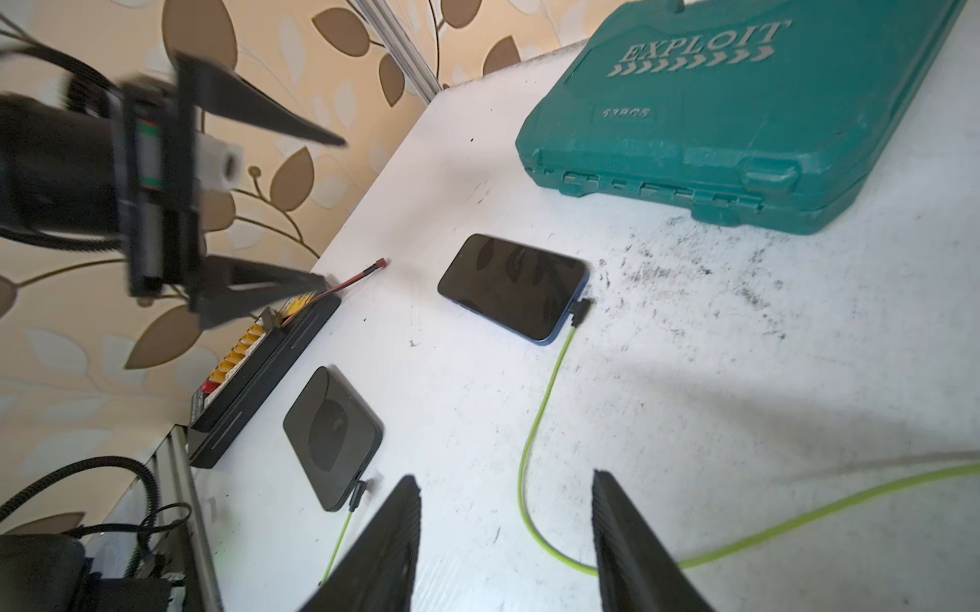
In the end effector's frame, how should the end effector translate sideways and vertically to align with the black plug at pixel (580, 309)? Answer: You'd move 6.0 cm to the right and 3.0 cm down.
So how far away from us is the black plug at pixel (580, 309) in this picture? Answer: Approximately 25.2 cm.
